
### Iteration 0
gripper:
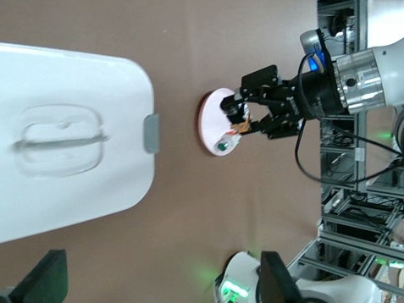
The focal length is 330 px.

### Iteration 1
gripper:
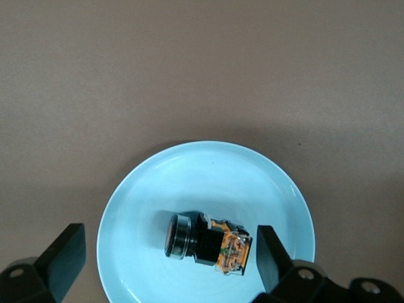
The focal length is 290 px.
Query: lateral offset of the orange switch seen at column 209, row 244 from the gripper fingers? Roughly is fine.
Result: right 3 cm
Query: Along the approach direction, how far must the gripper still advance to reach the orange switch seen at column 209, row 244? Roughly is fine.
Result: 7 cm
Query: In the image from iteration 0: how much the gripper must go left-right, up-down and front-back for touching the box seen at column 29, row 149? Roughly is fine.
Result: left 18 cm, up 3 cm, forward 25 cm
